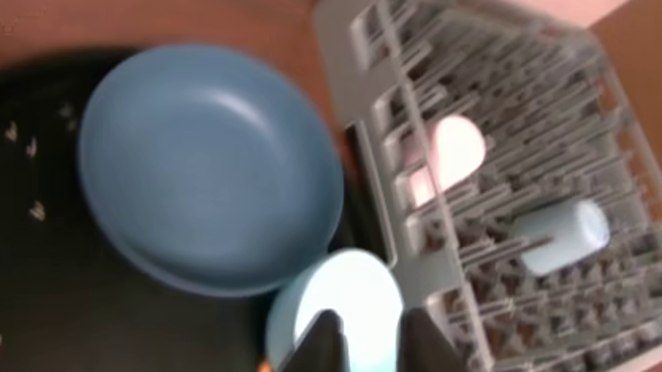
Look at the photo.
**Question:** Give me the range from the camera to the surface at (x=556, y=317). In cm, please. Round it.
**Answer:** 59 centimeters

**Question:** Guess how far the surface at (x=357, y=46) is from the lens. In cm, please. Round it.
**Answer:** 51 centimeters

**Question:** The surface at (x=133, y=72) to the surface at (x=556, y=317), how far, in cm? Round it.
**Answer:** 52 centimeters

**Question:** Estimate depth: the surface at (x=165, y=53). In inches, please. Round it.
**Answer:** 16 inches

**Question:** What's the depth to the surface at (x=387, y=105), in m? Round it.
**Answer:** 0.49 meters

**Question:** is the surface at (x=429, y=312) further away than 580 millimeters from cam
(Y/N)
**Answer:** N

